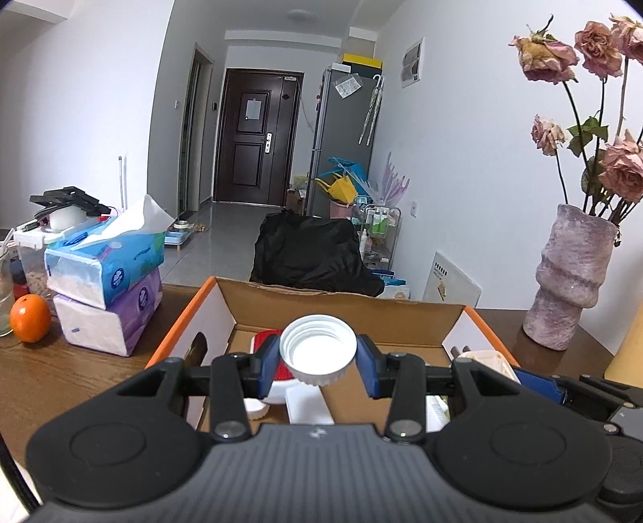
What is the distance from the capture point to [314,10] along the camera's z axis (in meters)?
2.61

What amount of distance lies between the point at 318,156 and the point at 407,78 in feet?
3.89

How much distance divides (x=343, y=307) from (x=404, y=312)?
0.08 metres

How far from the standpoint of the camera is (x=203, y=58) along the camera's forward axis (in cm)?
283.4

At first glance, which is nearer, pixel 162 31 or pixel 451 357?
pixel 451 357

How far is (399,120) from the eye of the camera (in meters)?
2.08

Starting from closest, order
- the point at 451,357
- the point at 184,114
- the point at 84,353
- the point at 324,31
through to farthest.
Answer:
the point at 84,353
the point at 451,357
the point at 184,114
the point at 324,31

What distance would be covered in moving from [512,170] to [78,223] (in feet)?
3.96

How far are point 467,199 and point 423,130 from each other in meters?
0.71

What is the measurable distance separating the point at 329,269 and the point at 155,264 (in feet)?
3.74

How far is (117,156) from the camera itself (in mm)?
2068

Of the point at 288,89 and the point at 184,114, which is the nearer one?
the point at 184,114

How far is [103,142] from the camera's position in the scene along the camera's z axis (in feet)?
6.51

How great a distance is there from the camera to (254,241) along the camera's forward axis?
3.04 m

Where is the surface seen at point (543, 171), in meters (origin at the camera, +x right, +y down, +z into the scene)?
(0.707, -0.303, 0.719)

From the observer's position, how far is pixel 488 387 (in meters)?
0.08

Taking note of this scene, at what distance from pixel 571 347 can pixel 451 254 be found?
922 millimetres

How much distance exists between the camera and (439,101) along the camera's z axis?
1421 millimetres

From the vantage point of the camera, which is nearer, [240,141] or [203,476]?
[203,476]

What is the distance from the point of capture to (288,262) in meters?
1.44

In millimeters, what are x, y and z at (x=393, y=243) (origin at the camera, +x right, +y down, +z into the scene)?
(502, -168, 1997)

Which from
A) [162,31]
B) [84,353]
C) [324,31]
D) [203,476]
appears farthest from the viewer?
[324,31]

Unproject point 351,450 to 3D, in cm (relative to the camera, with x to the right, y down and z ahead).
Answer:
(0.6, 3.7, 5.3)
